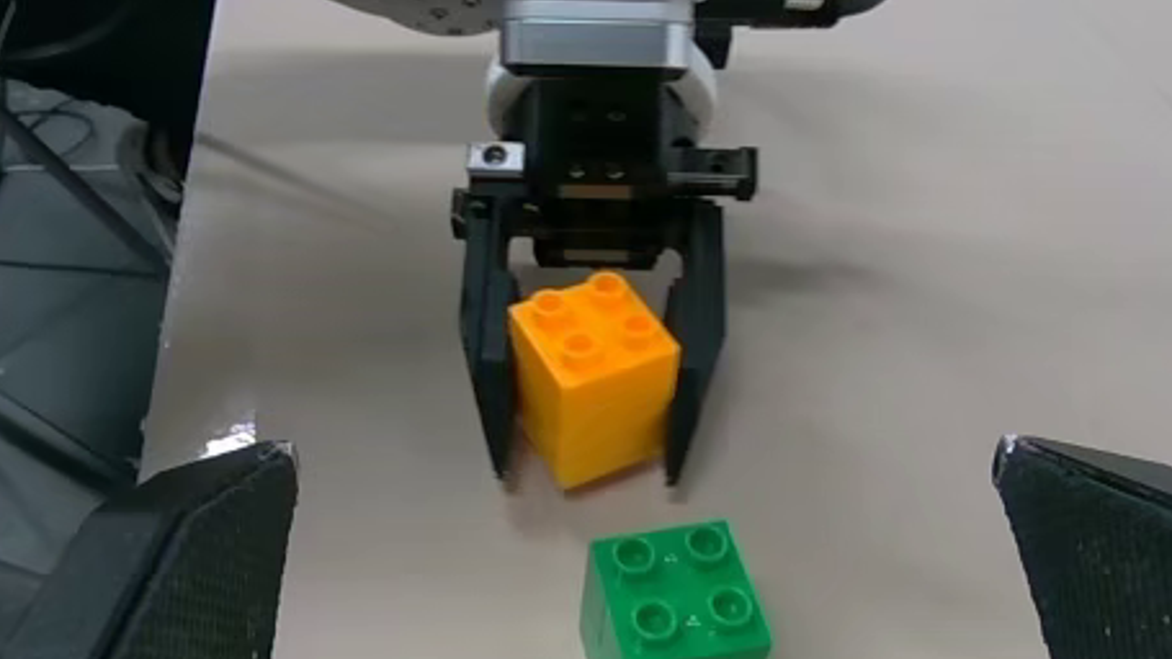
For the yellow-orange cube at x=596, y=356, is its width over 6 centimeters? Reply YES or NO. NO
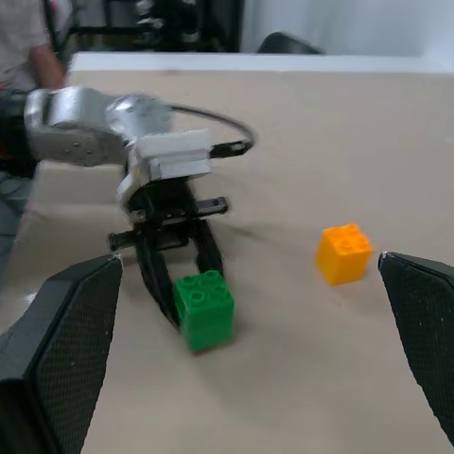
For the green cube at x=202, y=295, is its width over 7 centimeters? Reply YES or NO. NO
